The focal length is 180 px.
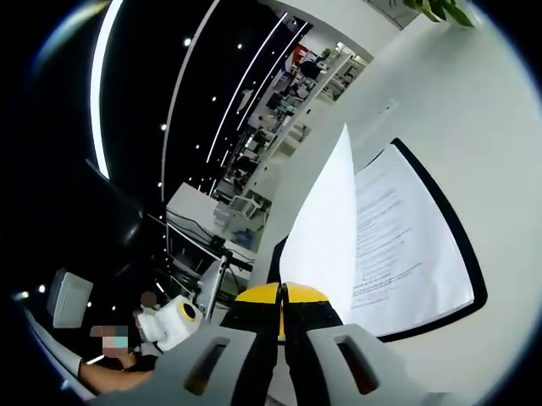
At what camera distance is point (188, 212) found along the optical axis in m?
4.12

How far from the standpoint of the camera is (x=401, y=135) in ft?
0.88

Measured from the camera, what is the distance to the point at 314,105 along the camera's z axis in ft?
6.63

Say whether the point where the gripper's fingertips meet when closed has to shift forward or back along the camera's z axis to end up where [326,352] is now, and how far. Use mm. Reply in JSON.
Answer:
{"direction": "back", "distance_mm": 80}

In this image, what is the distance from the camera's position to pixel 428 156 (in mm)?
193

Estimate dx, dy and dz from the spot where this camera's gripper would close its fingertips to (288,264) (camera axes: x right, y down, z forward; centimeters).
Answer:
(0.3, -1.8, 0.4)

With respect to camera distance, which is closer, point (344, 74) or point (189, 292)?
point (189, 292)

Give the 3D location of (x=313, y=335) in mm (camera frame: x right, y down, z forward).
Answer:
(14, 51, 57)

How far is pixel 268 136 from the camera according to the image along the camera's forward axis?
5279mm

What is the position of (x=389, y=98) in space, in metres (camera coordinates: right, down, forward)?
(0.306, -0.297, 0.353)

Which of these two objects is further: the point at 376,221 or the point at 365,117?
the point at 365,117

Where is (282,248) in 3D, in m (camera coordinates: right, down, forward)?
(0.013, 0.129, 0.543)

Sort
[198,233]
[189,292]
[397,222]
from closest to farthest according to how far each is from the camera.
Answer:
[397,222]
[189,292]
[198,233]

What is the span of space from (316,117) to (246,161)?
3.11 metres

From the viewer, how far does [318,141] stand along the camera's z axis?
774mm

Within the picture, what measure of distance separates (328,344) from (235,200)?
3.50 metres

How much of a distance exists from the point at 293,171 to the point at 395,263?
786mm

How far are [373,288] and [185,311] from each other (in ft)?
0.76

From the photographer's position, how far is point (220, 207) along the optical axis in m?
3.91

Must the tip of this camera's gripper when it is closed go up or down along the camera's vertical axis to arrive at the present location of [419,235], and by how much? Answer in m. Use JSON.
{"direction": "up", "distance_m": 0.028}

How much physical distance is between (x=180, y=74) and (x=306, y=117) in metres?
2.08

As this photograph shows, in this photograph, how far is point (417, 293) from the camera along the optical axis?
4.99 inches

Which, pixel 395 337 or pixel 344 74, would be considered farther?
pixel 344 74

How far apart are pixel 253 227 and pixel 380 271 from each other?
12.025 ft

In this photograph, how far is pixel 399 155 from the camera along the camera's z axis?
255 mm

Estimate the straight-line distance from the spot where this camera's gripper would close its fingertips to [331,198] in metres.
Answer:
0.09

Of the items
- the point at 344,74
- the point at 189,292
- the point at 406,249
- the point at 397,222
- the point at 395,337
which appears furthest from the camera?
the point at 344,74
